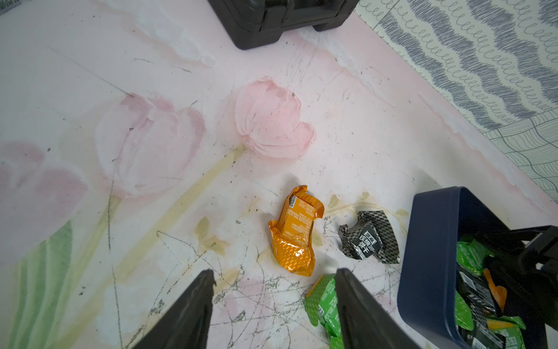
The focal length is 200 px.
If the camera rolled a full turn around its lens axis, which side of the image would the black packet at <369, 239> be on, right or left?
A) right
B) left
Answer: A) right
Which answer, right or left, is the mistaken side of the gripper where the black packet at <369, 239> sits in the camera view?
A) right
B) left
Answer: B) left
